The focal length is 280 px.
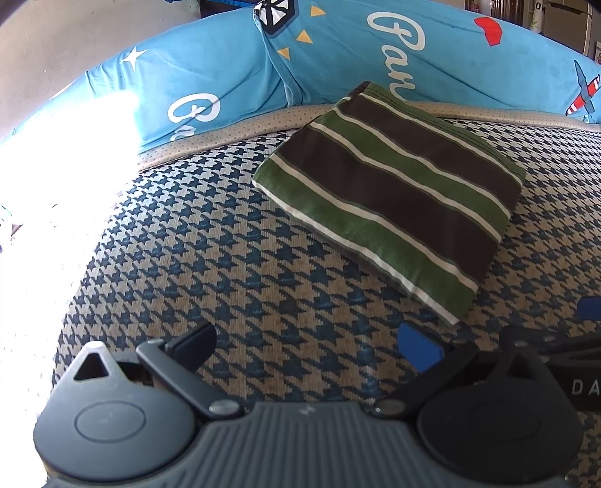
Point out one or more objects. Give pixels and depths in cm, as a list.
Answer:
- houndstooth cover (225, 270): 22.1 cm
- blue printed cloth (338, 53): 28.9 cm

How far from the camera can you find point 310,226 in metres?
0.213

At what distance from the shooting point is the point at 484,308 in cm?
17.7

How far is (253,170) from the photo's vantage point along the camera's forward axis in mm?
286

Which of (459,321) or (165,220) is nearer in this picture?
(459,321)

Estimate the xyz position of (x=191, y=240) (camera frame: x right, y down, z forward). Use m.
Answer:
(-0.106, -0.017, 0.242)

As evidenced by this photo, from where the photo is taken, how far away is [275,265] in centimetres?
21.8

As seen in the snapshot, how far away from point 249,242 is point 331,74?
0.251 m

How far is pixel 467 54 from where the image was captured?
0.925 ft

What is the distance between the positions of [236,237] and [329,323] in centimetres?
11.0

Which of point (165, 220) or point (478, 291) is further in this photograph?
point (165, 220)

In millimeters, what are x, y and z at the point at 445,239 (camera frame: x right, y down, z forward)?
(99, -14, 183)

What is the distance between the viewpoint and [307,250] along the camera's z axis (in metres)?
0.223

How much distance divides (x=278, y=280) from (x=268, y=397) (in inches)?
3.41

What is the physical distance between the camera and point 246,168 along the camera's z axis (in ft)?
0.950

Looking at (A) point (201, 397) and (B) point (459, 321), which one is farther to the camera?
(B) point (459, 321)

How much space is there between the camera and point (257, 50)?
11.04 inches

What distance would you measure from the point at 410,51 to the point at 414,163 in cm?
22.2
